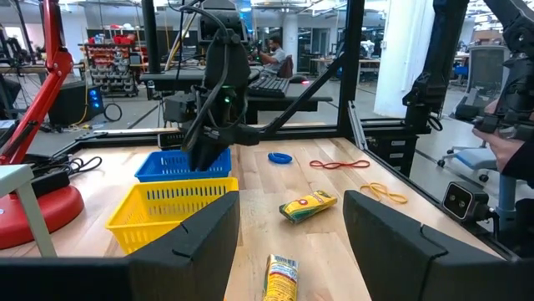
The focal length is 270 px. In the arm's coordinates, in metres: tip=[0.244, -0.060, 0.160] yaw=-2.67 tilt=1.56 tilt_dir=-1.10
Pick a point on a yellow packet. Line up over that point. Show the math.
Yellow packet: pixel (282, 267)
Going straight down, the gripper lands: below the picture
Gap right in the picture ≈ 0.003 m
Gap up in the picture ≈ 0.131 m
Picture right, in the arm's axes = (cos(yaw), sin(yaw)) = (cos(-2.67), sin(-2.67)) = (-0.891, -0.454)
Picture up, in the arm's axes = (-sin(yaw), cos(yaw)) = (0.454, -0.891)
Move = gap right × picture right + gap up × picture up = 0.003 × (-0.891, -0.454) + 0.131 × (0.454, -0.891) = (0.057, -0.118) m
Target = tip + move = (0.244, -0.060) + (0.057, -0.118) = (0.301, -0.178) m
Length of the move = √(0.057² + (-0.118)²) = 0.131 m
Lined up to begin with (within 0.02 m)? 0.131 ≥ 0.02, so no
